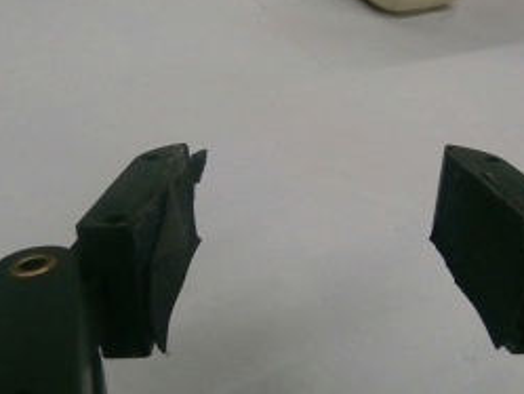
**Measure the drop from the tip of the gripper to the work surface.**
5.8 centimeters

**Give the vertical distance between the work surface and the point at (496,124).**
0.0 centimeters

